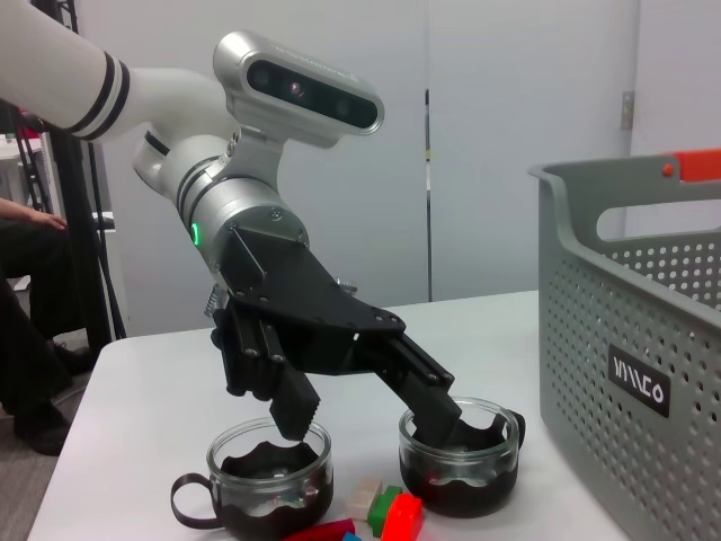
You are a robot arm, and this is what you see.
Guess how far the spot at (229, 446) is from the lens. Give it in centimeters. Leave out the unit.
44
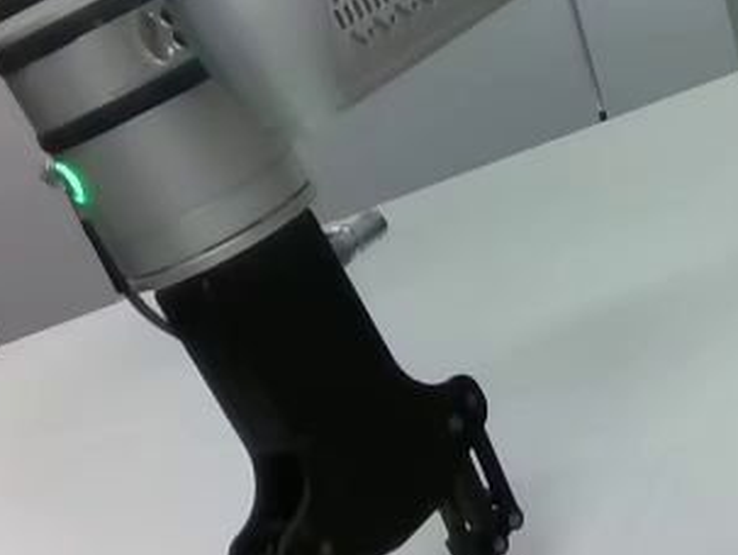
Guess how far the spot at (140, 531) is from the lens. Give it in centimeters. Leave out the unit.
59
